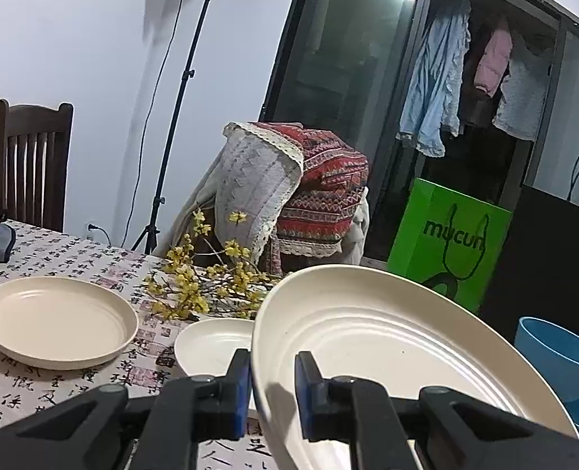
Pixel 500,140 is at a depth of 3291 mm.
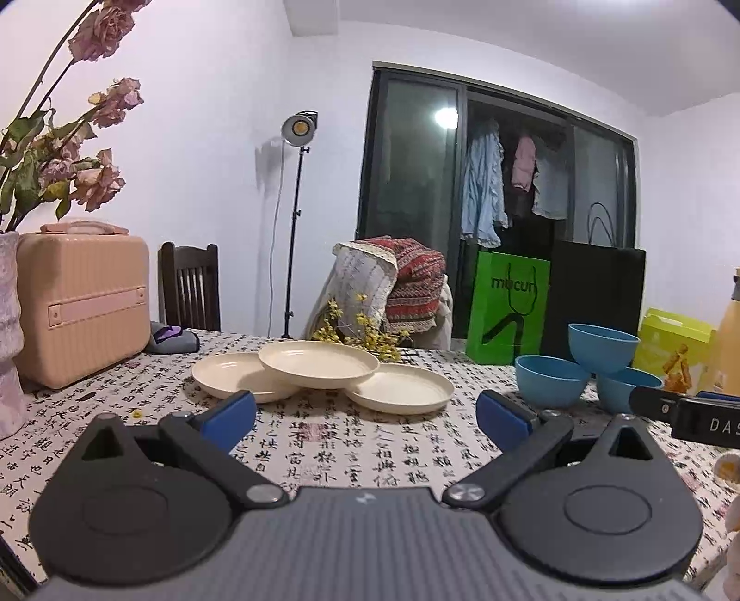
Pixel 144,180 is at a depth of 782 mm.
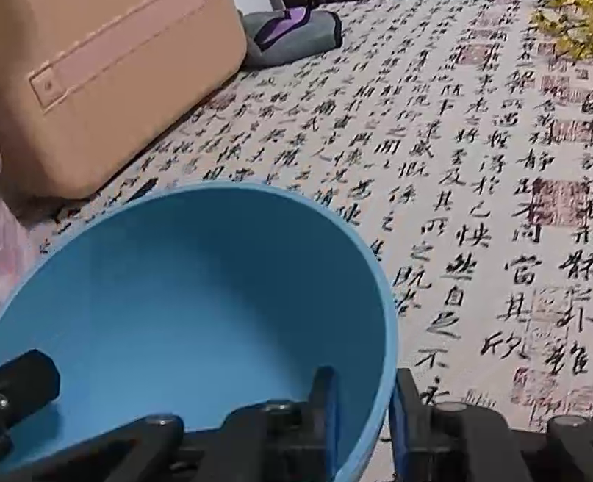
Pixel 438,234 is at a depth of 341 mm.
